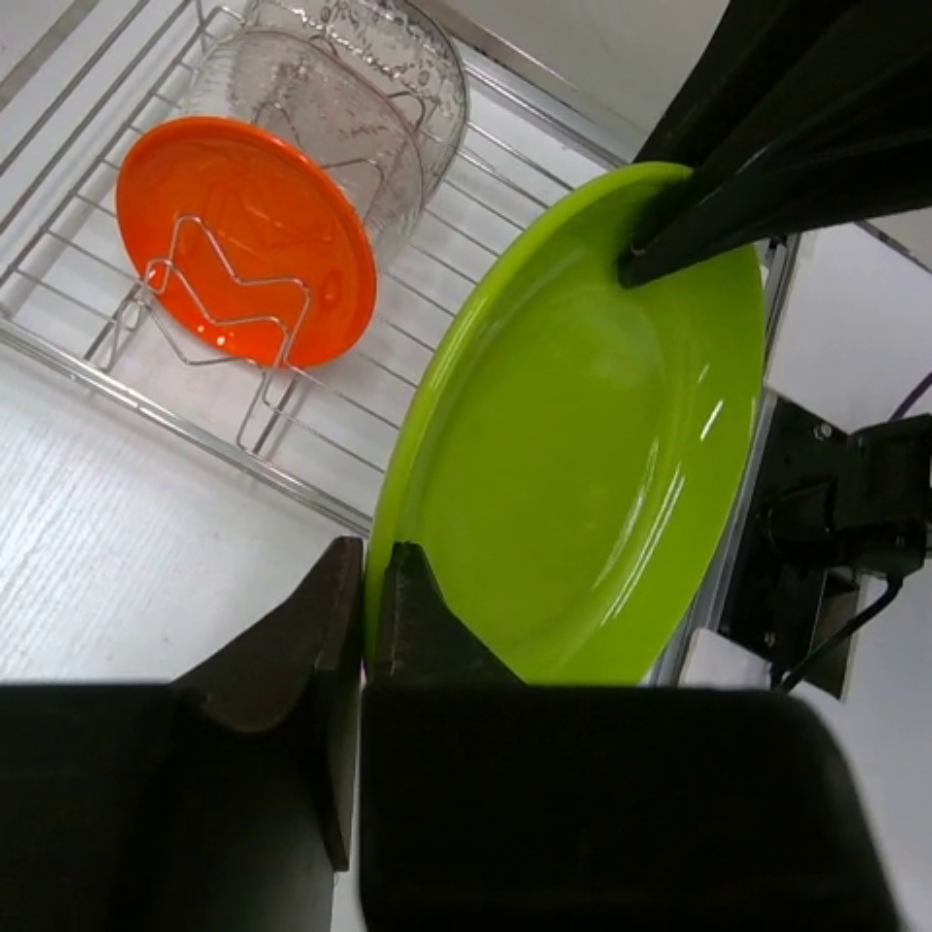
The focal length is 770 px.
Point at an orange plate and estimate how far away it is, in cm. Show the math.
Location: (243, 237)
Edge pixels: (127, 153), (364, 332)
Apparent size = √((364 − 127)² + (332 − 153)²) = 297 px
True size ≈ 15.0 cm
Distance = focal length × true size ÷ apparent size = 770 × 15.0 ÷ 297 = 38.9 cm
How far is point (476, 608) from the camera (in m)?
0.18
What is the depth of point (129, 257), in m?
0.43
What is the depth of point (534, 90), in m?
0.60
